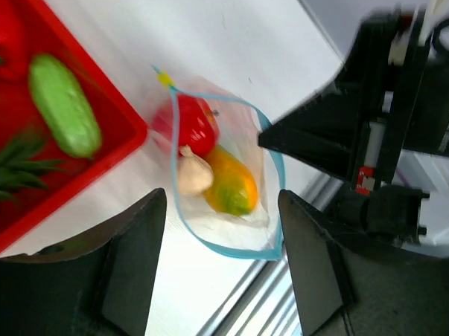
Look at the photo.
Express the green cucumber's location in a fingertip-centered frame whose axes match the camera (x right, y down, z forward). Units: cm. (-17.1, -7.7, 15.7)
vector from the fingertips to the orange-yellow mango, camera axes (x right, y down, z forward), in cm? (0.5, 0.7, 19.5)
